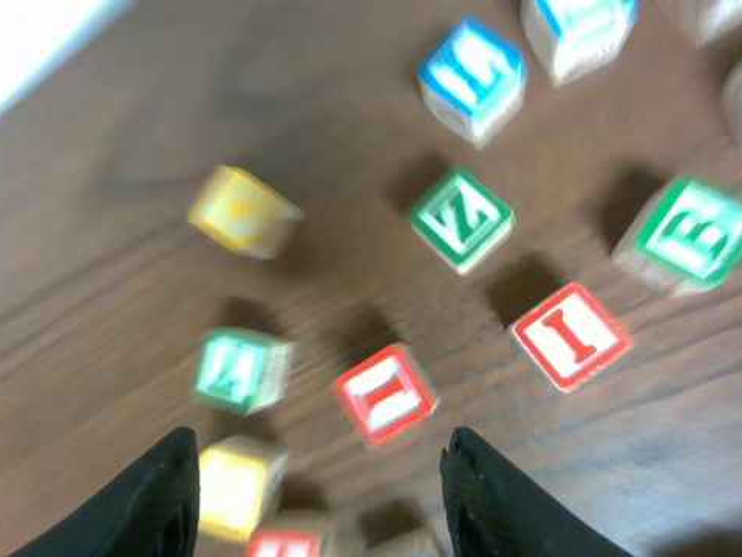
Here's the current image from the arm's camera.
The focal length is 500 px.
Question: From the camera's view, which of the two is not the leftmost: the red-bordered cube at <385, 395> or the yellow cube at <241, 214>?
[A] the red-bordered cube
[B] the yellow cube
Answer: A

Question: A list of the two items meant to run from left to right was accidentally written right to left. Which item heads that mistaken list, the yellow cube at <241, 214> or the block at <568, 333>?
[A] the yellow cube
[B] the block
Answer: B

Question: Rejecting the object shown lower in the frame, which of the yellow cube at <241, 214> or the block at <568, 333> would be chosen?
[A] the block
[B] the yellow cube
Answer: B

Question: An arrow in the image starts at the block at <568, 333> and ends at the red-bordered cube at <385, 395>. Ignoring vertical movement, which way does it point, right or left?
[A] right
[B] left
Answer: B

